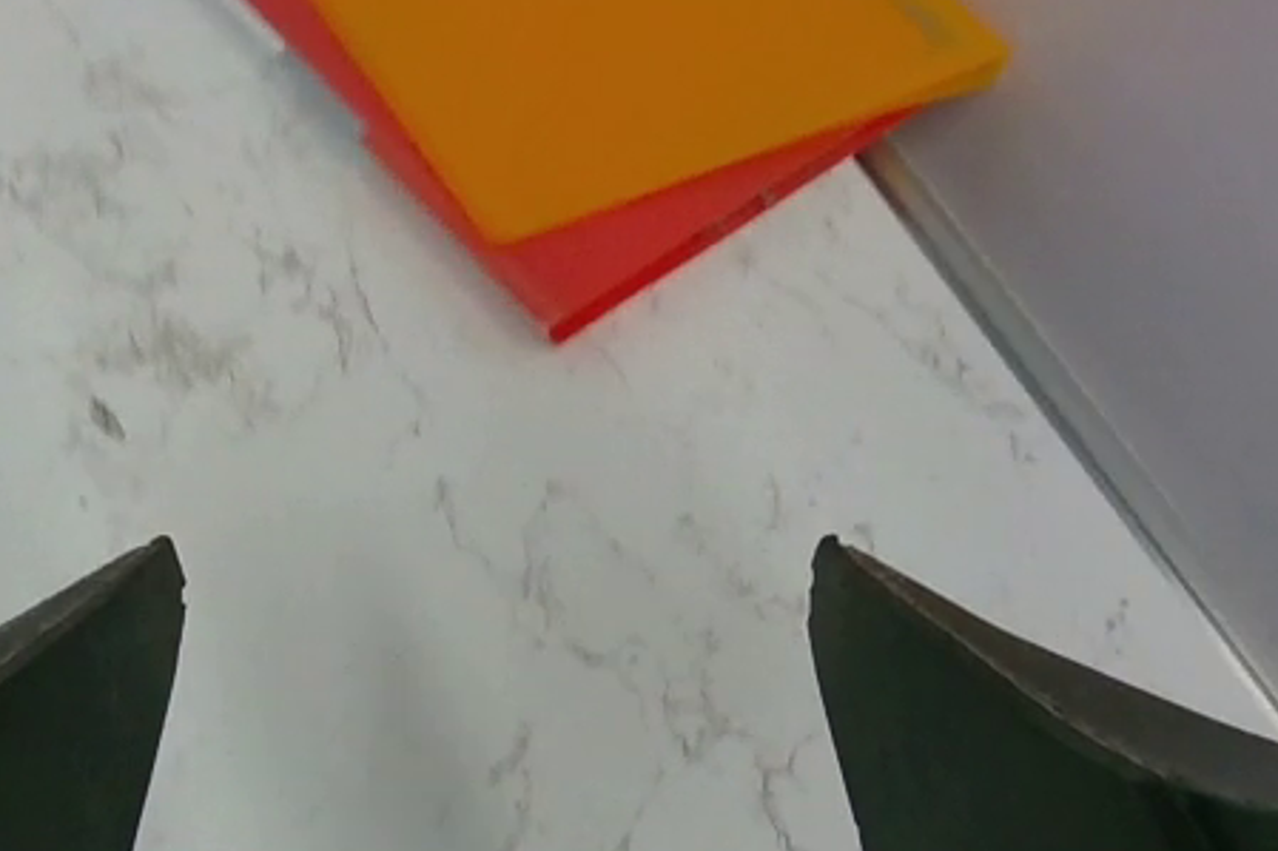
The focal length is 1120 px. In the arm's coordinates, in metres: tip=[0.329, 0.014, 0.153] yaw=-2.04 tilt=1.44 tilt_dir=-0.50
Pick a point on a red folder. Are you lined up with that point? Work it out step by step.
Red folder: at (579, 271)
Where the gripper would land if it went straight down: (402, 812)
Error right in the image ≈ 0.044 m
Error up in the image ≈ 0.150 m
Image right, in the arm's axes = (cos(yaw), sin(yaw)) = (cos(-2.04), sin(-2.04)) = (-0.452, -0.892)
Image up, in the arm's axes = (-sin(yaw), cos(yaw)) = (0.892, -0.452)
Move = error right · image right + error up · image up = 0.044 · (-0.452, -0.892) + 0.150 · (0.892, -0.452) = (0.114, -0.107) m
New position = tip + move = (0.329, 0.014) + (0.114, -0.107) = (0.443, -0.093) m
Distance to move = √(0.114² + (-0.107)²) = 0.156 m
Lined up (within 0.02 m)? 0.156 ≥ 0.02, so no
